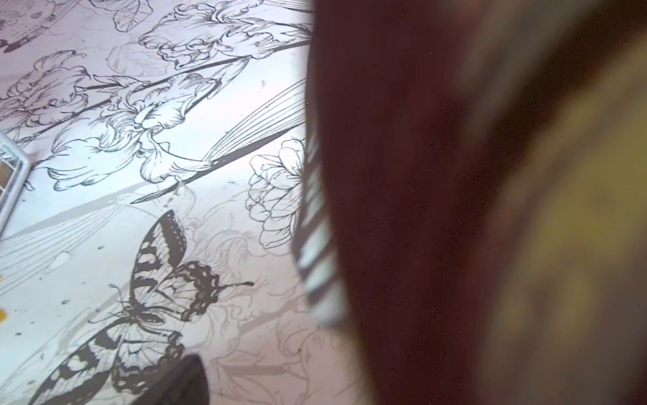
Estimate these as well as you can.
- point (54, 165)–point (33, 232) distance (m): 0.042
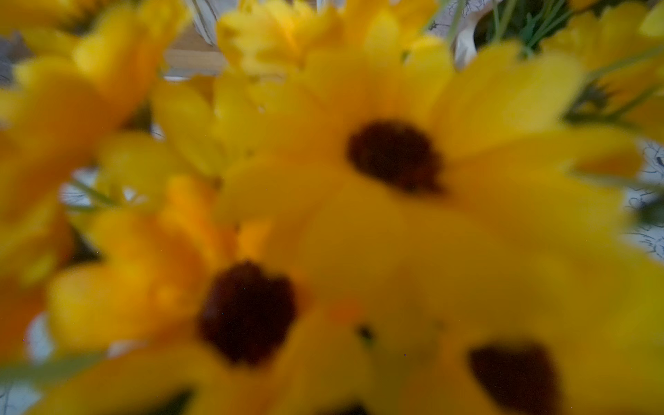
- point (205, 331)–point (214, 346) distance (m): 0.005
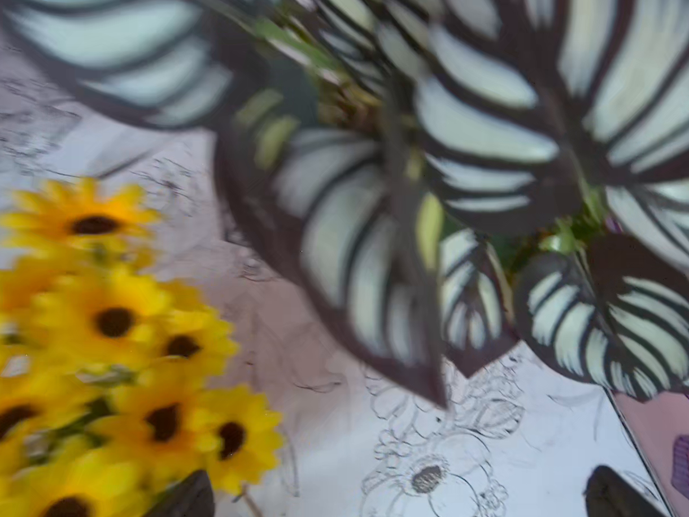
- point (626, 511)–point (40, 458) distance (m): 0.149
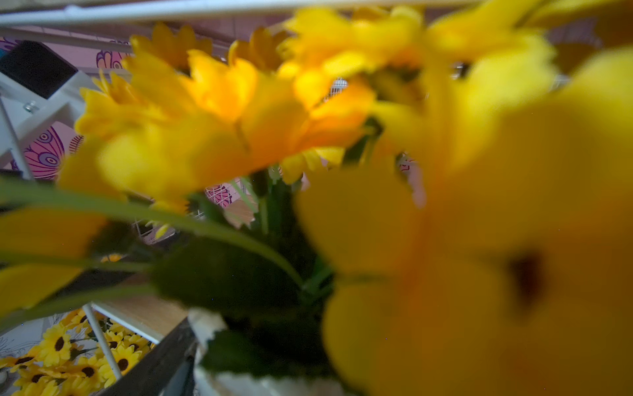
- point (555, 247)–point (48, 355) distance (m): 0.423
